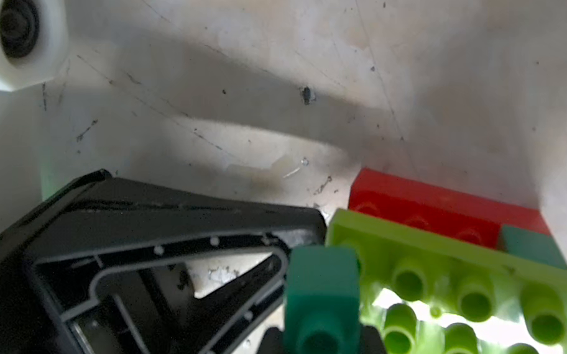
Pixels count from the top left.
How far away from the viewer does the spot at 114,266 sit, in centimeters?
approx. 11.9 centimeters

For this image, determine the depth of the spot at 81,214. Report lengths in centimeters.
approx. 12.7 centimeters

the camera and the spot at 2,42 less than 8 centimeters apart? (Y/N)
N

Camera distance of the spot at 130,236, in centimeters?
approx. 11.5 centimeters

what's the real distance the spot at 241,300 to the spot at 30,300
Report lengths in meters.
approx. 0.060 meters

